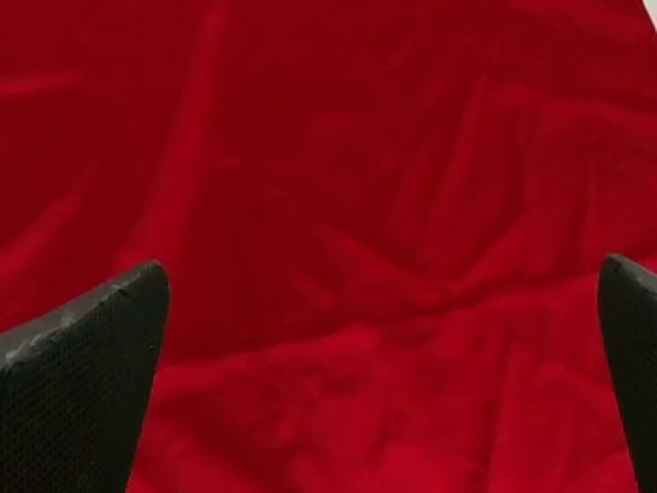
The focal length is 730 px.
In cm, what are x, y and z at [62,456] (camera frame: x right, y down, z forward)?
(-3.7, 2.9, 10.8)

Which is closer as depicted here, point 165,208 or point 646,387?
point 646,387

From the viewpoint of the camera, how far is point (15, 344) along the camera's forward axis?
104mm

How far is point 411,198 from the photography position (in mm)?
423

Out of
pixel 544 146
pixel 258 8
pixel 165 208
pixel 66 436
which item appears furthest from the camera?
pixel 544 146

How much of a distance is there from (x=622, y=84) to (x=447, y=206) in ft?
0.565

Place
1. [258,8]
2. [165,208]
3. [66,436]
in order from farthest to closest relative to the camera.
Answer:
[258,8] → [165,208] → [66,436]

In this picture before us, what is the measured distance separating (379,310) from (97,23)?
0.713 feet

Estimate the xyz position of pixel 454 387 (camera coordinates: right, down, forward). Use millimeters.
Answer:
(70, 77, 408)

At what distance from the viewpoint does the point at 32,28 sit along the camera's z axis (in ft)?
1.259

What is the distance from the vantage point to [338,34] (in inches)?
16.98

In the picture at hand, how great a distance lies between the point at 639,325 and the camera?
0.123 metres

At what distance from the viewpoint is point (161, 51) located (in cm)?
39.9

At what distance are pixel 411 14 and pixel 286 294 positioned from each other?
0.640 ft

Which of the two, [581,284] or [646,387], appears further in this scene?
[581,284]

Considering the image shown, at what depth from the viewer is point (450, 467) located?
0.398 meters

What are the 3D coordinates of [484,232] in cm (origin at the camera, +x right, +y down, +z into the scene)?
(9.3, -0.9, 43.1)

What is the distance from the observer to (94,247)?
0.371 meters

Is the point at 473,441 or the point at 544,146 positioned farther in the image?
the point at 544,146

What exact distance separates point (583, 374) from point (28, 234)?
1.029 ft

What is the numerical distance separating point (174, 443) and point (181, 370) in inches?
1.32

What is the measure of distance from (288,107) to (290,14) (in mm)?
60

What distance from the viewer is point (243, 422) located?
0.373 meters
